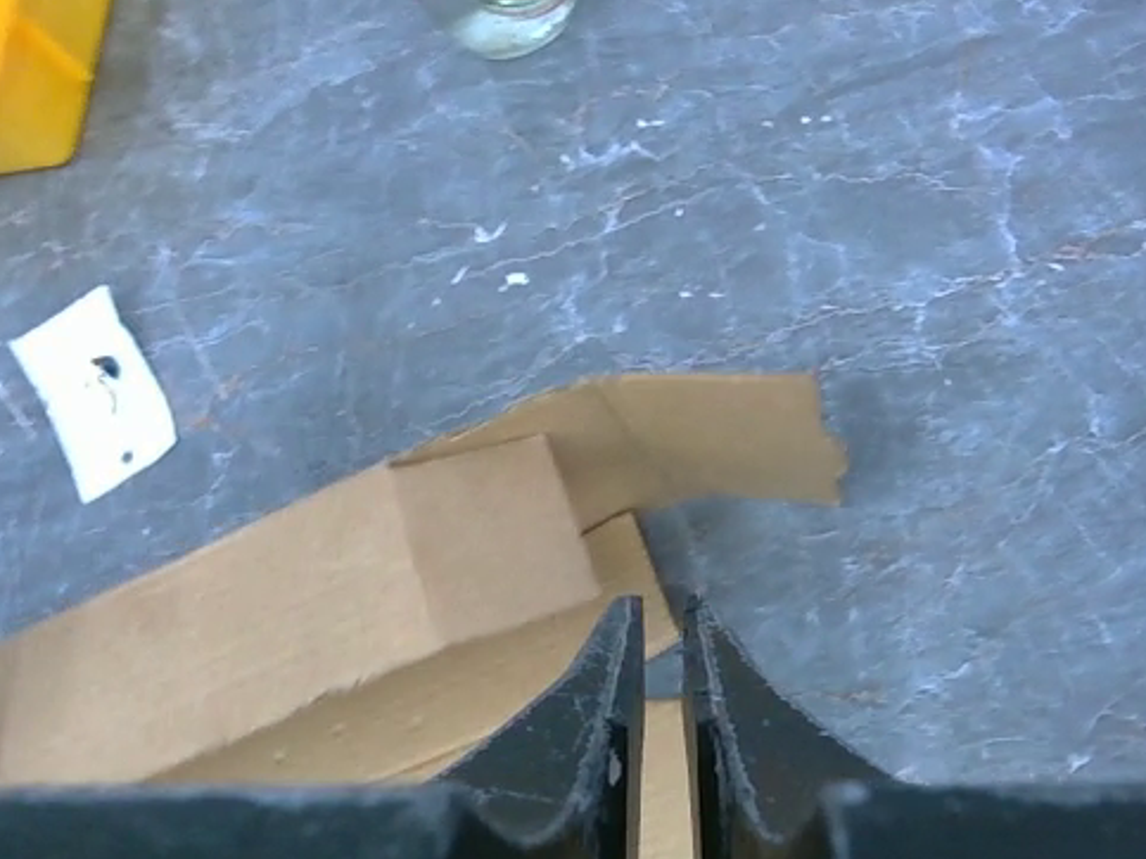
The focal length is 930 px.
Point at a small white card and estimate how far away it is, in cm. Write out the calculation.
Position in the image: (79, 359)
Opposite edges: (50, 416), (147, 368)
Size in pixels = sqrt((147 - 50)**2 + (416 - 368)**2) = 108 px
Real size ~ 4.3 cm
Depth = focal length * real size / size in pixels = 930 * 4.3 / 108 = 37.0 cm
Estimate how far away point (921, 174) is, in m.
0.31
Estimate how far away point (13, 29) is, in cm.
36.8
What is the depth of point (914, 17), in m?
0.33
